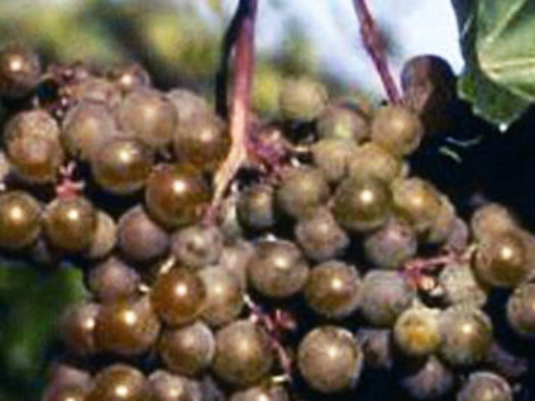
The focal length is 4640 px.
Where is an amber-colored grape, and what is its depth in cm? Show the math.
Pixel: (33, 144)
Edges: (24, 111), (42, 182)
Apparent size = √((42 - 24)² + (182 - 111)²) = 73 px
Physical size ≈ 1.6 cm
Depth = focal length · physical size / apparent size = 4640 · 1.6 / 73 = 101.7 cm
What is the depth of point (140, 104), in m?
1.013
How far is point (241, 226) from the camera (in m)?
1.010
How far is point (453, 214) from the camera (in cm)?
100.9
